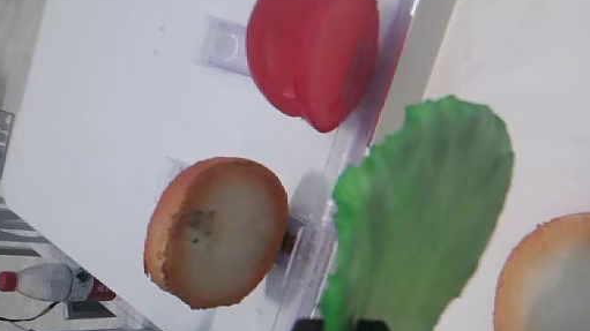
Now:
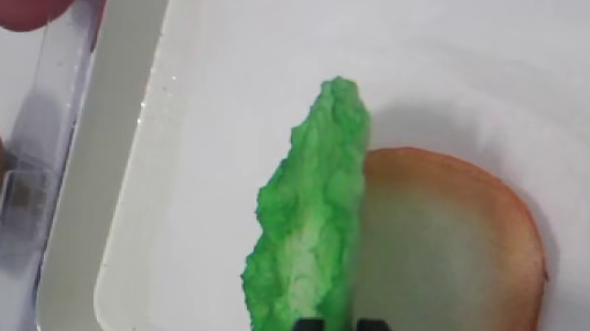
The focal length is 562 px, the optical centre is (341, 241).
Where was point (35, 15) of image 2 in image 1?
[330, 121]
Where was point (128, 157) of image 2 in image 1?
hidden
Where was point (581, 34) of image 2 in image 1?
out of view
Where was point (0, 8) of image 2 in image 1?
[317, 120]
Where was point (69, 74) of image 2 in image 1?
[338, 161]
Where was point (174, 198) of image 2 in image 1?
hidden
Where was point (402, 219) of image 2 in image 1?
out of view
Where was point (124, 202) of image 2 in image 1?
hidden
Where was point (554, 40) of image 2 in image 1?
out of view
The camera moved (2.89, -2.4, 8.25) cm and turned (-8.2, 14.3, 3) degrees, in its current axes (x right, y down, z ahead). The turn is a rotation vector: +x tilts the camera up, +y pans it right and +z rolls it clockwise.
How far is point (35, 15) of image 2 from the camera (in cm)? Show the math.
Same point in image 1: (330, 121)
Lens distortion: small
Corrected for the turn = (330, 121) rotated by (8.2, -14.3, -3) degrees = (173, 31)
Disparity in x = 173 - 35 = 138 px
Pixels from centre = 173 - 341 = -168 px
Depth = (focal length * move right - pixels from centre * move ahead) / disparity = (562 * 2.89 - (-168) * 8.25) / 138 = (1624.18 - (-1386)) / 138 = 3010.18 / 138 = 21.8 cm
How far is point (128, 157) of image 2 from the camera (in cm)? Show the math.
Same point in image 1: hidden, so can't triangulate
Depth ≈ 25.0 cm
